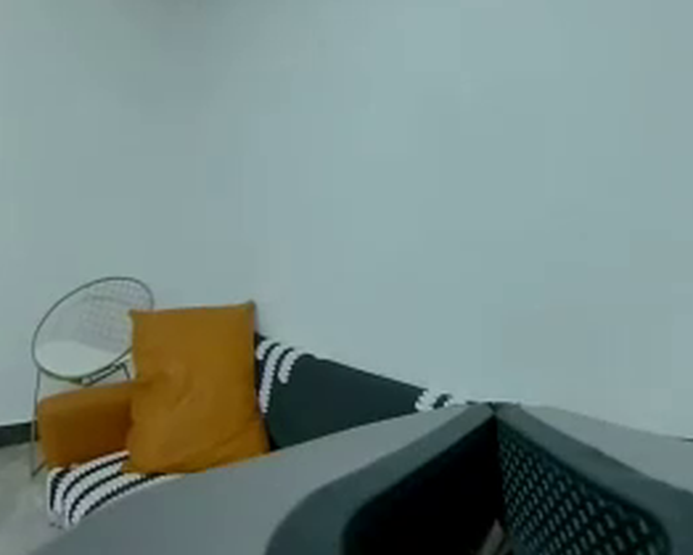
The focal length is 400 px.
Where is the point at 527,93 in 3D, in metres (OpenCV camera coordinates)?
(0.384, -0.411, 0.759)

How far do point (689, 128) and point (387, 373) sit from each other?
937 millimetres

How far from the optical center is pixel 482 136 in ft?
2.77

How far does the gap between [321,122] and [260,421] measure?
2.978 feet

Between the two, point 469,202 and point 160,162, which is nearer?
point 469,202

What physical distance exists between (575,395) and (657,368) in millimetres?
184

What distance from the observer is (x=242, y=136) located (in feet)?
4.84

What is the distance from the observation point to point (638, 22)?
0.56 metres

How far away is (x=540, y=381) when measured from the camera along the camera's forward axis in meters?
0.80

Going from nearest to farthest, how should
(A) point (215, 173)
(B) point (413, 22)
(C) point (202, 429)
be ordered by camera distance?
(B) point (413, 22)
(C) point (202, 429)
(A) point (215, 173)

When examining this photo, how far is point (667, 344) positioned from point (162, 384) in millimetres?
1282

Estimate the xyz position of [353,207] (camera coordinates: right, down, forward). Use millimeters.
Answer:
(14, -191, 1120)

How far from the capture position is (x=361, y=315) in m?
1.13

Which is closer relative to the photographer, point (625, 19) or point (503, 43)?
point (625, 19)

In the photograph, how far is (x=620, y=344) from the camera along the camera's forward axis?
0.67 m

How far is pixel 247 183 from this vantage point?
145.2 cm

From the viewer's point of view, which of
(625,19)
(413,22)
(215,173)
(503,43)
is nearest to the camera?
(625,19)

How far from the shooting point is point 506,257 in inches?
32.58

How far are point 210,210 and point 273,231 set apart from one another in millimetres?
411

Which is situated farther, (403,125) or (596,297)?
(403,125)

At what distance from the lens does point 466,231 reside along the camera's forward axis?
890 mm

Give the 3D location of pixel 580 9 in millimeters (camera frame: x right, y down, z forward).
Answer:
(483, -602, 648)

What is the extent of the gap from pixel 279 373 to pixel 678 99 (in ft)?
4.22
